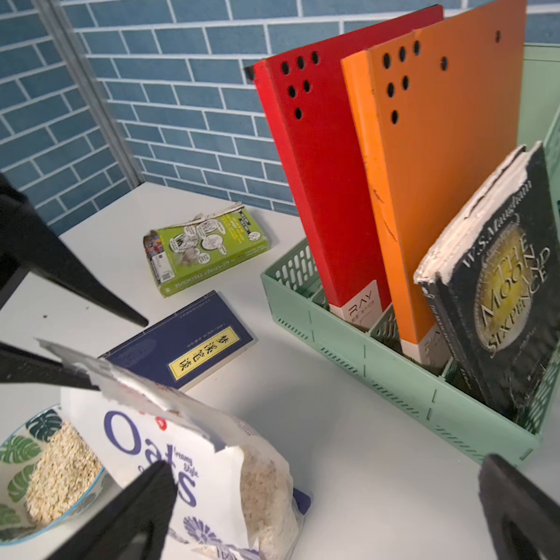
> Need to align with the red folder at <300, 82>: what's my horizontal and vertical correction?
left 0.7 inches and up 4.5 inches
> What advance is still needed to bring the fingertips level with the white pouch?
roughly 2.9 inches
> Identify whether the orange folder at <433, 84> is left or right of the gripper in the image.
right
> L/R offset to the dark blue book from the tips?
left 7.0 inches
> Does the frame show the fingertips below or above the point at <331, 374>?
below
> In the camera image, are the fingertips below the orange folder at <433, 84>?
yes
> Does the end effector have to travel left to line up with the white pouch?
yes
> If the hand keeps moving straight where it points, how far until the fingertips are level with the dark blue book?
roughly 12.3 inches
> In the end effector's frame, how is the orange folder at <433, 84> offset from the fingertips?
right 3.2 inches, up 4.4 inches and forward 8.1 inches
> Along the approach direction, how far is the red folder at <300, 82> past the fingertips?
roughly 9.2 inches
